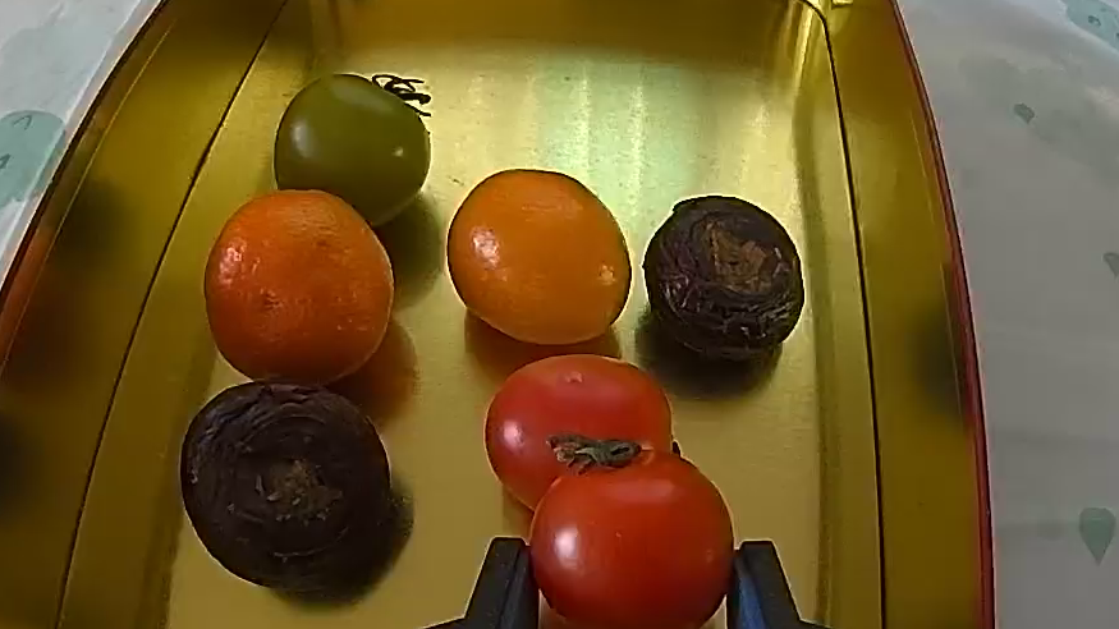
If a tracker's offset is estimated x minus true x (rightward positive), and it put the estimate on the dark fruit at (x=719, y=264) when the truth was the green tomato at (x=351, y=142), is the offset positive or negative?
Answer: positive
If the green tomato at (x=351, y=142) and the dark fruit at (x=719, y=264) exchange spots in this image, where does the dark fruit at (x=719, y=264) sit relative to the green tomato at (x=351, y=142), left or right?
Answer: left
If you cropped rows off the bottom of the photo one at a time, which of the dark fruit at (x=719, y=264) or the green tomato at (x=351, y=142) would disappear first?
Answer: the dark fruit
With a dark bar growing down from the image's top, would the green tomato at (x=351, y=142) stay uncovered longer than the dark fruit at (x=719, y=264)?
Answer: no
